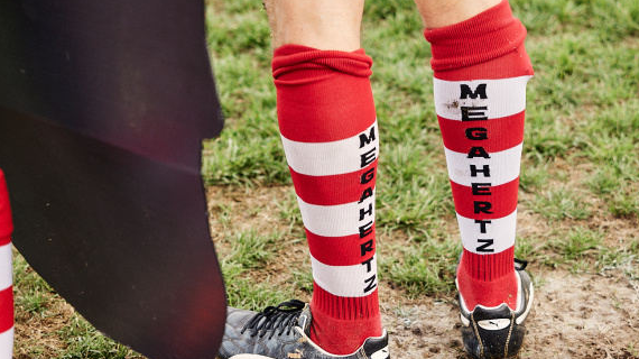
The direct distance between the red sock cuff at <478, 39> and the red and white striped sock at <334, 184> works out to 23.5 cm.
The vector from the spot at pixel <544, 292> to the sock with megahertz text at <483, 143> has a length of 32.5 cm.
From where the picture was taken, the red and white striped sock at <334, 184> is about 117.0 cm away.
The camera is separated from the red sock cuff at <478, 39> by 121.2 cm.
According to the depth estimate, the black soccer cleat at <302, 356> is 132.0 cm from the camera.
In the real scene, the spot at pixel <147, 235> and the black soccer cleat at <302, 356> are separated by 30.0 cm, point to point.
